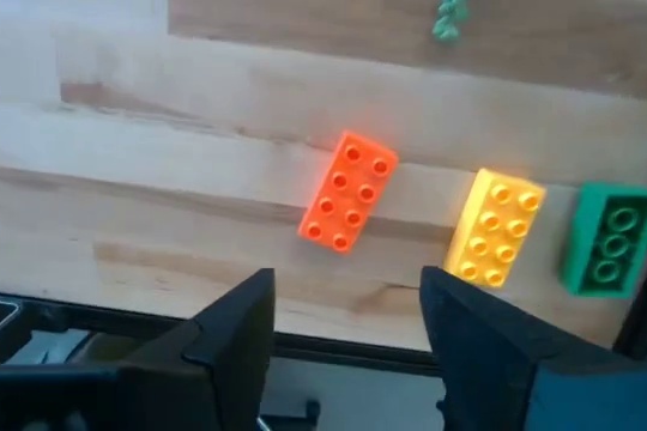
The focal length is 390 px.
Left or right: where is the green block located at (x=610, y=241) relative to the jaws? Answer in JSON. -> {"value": "right"}
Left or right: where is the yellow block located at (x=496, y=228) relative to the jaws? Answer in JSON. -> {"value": "right"}
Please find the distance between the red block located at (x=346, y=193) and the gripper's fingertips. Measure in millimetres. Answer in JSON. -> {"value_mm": 111}
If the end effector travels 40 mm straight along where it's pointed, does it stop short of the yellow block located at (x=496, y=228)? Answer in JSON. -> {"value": true}
